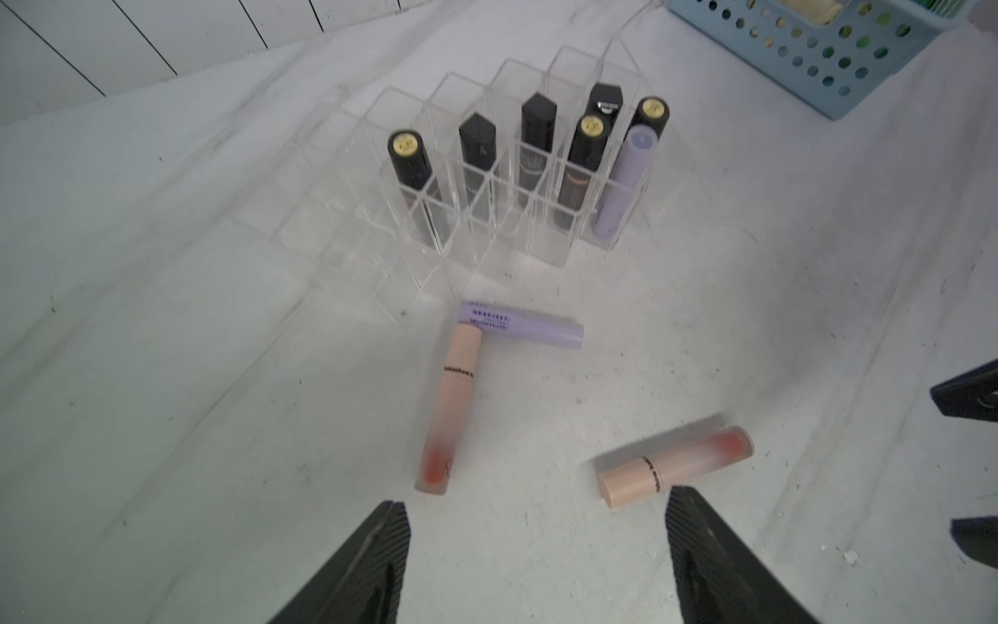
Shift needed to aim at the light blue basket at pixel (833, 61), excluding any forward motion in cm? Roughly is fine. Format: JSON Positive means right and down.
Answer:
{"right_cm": 25, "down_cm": -13}
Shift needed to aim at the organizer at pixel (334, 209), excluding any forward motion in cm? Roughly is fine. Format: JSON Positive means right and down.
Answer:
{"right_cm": -13, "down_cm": -4}
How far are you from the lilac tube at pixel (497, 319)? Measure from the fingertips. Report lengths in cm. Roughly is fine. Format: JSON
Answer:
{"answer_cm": 14}
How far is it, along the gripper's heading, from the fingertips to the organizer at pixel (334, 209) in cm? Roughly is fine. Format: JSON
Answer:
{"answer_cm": 19}
